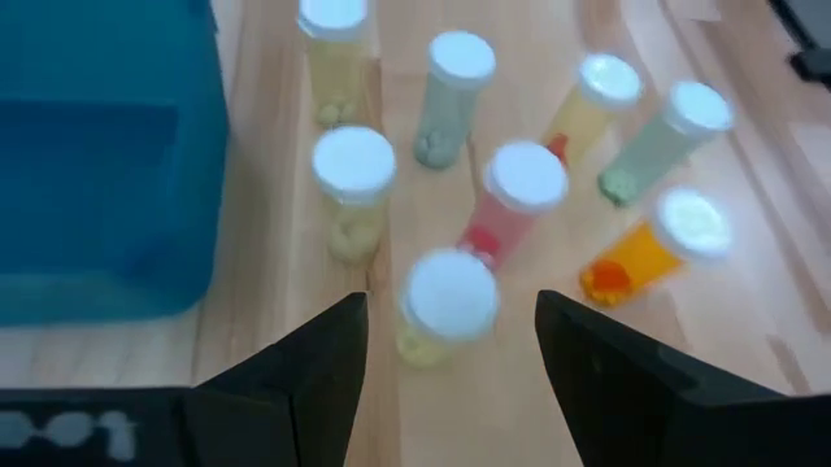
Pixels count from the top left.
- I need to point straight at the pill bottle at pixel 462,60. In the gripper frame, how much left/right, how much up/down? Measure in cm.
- In the gripper frame, pointing the fingers straight at the pill bottle at pixel 462,60 calls for a shift of 0.7 cm to the right and 6.5 cm up.
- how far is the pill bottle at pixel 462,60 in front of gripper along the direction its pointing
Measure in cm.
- Along the gripper's pointing direction, the pill bottle at pixel 462,60 lies ahead of the fingertips by 8.6 cm.
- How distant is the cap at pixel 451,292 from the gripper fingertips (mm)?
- The distance separating the cap at pixel 451,292 from the fingertips is 12 mm.
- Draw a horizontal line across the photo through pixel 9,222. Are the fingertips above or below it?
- The fingertips appear below pixel 9,222 in the photo.
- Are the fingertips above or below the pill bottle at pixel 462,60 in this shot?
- The fingertips appear below the pill bottle at pixel 462,60 in the shot.
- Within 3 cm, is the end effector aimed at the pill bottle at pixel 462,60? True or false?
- False
